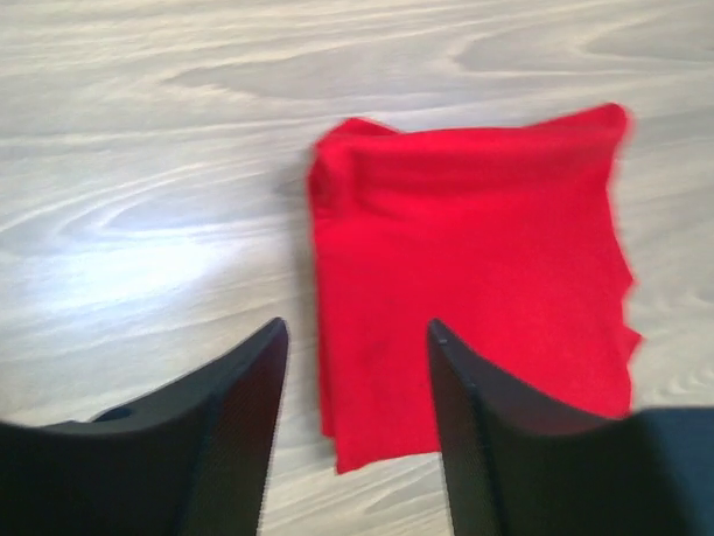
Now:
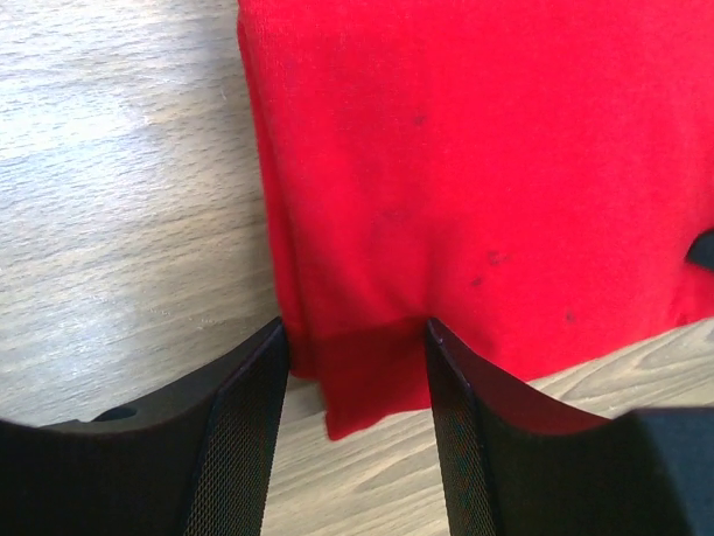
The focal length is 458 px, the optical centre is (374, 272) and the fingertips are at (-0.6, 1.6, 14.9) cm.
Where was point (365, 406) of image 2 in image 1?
[368, 449]
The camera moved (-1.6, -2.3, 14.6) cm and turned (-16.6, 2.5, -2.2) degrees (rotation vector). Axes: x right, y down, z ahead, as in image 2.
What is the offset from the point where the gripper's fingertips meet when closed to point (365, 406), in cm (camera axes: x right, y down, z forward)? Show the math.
Match in image 1: (368, 449)
Lens distortion: small
Without the rotation = (368, 449) rotated by (16.6, -2.5, 2.2) degrees = (345, 308)
Parallax in y = 308 - 406 = -98 px
Pixels from centre = 308 - 272 = 36 px
Depth = (focal length * move down - pixels from centre * move ahead) / parallax = (458 * (-2.3) - 36 * 14.6) / (-98) = (-1053.4 - 525.6) / (-98) = -1579 / (-98) = 16.1 cm
Right of the camera = (x - centre x) * depth / focal length = (365 - 374) * 16.1 / 458 = -0.3 cm
Down from the camera = (y - centre y) * depth / focal length = (406 - 272) * 16.1 / 458 = 4.7 cm
From the fingertips = (right, down, depth) - fingertips = (-0.3, 4.7, 16.1) - (-0.6, 1.6, 14.9) = (0.3, 3.1, 1.2) cm
Would the fingertips close on that exact spot? no
